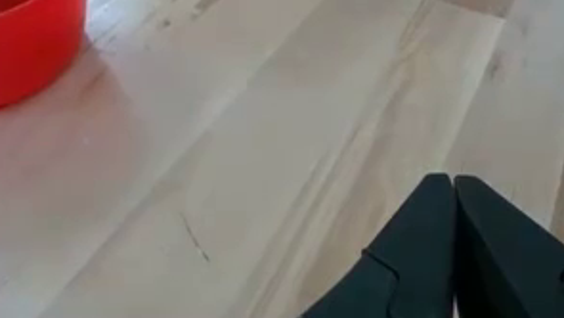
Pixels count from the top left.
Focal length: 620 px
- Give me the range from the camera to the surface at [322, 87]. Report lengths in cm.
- 25.8 centimetres
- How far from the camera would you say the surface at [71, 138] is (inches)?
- 9.5 inches
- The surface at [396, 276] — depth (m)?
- 0.068 metres
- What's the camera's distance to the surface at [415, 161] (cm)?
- 22.8 centimetres
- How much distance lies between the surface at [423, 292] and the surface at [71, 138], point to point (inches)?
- 7.8 inches
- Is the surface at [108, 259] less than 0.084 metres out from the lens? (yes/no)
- no
